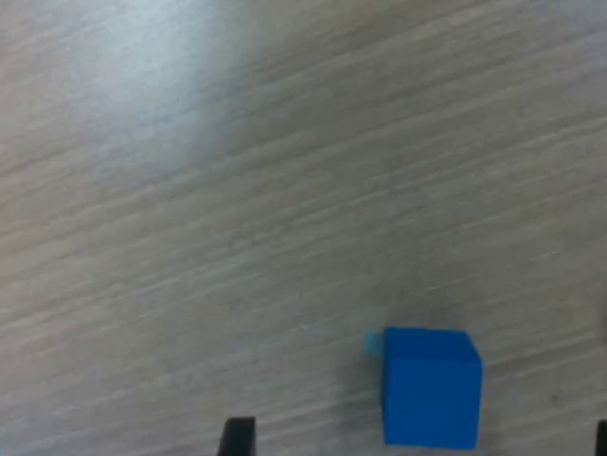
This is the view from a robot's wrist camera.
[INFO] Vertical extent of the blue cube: 26 mm
